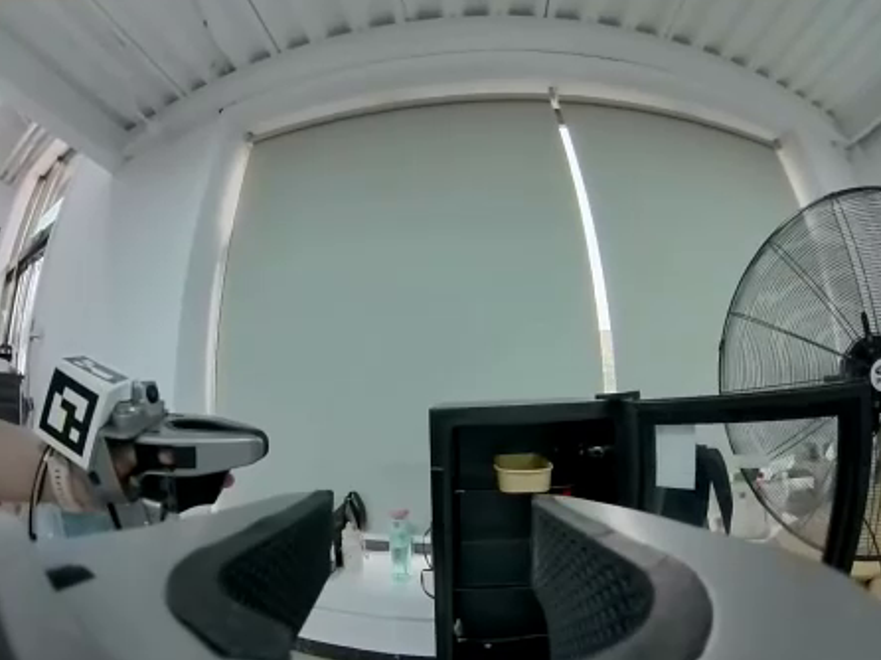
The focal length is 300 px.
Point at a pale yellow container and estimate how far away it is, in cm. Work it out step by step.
Location: (520, 473)
Endpoints: (496, 473), (552, 473)
Size in the image = 552 - 496 = 56 px
True size ≈ 11.0 cm
Distance from the camera = focal length × true size / size in the image = 300 × 11.0 / 56 = 58.9 cm
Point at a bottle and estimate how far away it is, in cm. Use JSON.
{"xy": [400, 546], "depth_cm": 96.3}
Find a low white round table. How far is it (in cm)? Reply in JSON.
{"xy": [374, 607], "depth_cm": 89.6}
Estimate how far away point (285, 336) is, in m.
1.254
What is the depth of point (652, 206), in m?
1.134
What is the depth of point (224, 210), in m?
1.313
